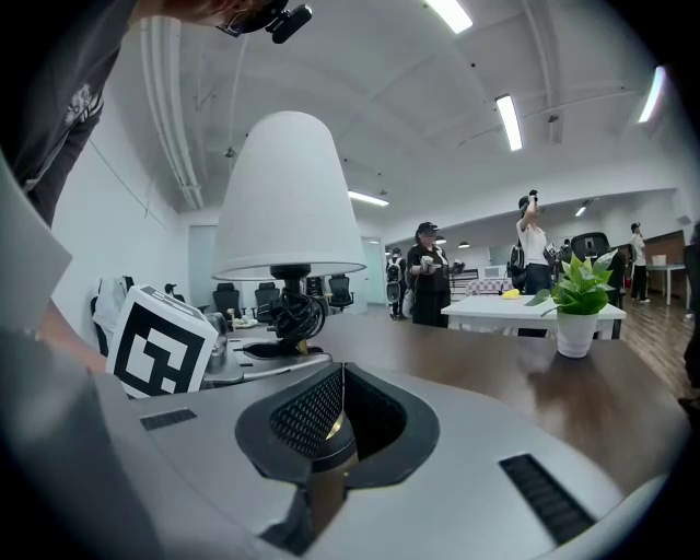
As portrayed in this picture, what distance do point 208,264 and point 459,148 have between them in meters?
5.769

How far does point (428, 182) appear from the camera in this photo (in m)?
3.974

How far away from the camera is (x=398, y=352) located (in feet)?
1.475

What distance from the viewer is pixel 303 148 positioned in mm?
123

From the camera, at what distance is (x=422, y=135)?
2.454 meters

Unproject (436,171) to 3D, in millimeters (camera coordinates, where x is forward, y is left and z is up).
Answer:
(3561, -2320, 2844)

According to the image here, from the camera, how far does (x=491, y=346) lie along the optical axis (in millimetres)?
364

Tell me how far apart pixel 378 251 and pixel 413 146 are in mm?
3151

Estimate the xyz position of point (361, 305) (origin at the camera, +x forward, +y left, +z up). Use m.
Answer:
(4.758, -0.388, -0.755)

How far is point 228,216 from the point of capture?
0.374 ft

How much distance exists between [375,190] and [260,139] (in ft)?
17.157

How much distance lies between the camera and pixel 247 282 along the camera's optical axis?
3116 millimetres

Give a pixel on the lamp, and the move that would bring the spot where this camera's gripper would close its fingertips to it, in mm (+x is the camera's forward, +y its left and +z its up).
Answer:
[290,197], offset (5, 36, 114)

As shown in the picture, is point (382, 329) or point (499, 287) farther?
point (499, 287)

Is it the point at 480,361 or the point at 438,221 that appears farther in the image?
the point at 438,221

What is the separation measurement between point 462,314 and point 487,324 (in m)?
0.142

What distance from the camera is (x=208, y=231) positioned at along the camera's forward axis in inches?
105.86
